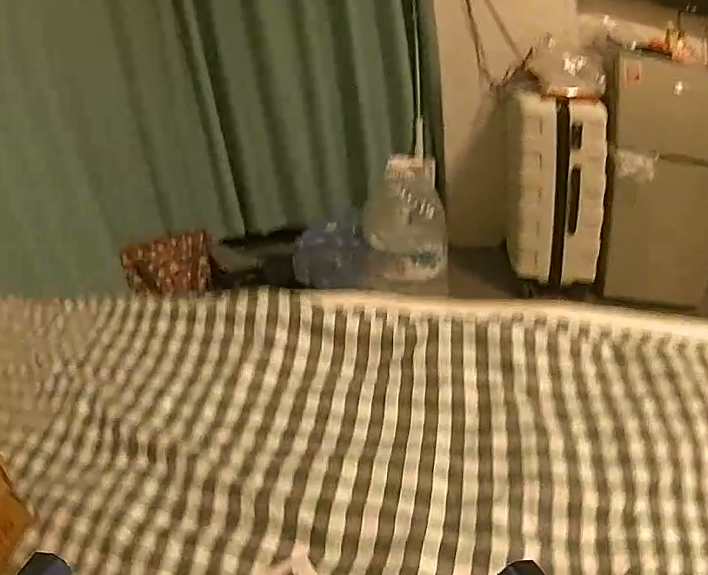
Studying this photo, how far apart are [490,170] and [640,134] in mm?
634

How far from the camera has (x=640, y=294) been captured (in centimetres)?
158.0

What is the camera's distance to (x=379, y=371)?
15.30 inches

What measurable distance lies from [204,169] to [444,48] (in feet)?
3.343

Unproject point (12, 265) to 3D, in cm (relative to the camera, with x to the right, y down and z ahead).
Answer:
(-78.1, -8.8, 107.3)

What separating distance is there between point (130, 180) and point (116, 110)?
246mm

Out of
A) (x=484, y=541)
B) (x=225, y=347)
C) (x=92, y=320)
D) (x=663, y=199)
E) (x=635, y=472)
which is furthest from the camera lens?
(x=663, y=199)

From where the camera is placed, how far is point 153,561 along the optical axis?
265mm

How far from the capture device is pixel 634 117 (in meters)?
1.346

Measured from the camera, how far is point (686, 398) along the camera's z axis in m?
0.326

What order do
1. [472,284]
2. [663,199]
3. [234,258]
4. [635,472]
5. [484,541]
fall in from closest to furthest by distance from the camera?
[484,541] < [635,472] < [663,199] < [472,284] < [234,258]

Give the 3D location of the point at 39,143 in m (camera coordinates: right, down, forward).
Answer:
(-0.751, -0.400, 1.142)

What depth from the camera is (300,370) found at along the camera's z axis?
39.6 cm

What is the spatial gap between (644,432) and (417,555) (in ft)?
0.576

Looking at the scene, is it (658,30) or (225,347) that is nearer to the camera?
(225,347)

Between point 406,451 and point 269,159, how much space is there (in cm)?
192.2

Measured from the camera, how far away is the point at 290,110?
198.8 centimetres

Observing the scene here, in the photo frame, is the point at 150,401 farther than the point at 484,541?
Yes

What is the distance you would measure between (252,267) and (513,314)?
5.058 ft

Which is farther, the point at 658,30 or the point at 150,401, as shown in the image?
the point at 658,30

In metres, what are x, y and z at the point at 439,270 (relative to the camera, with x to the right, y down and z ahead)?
(0.255, -0.054, 1.596)

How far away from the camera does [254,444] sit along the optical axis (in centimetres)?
33.9

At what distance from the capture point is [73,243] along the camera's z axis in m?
1.275
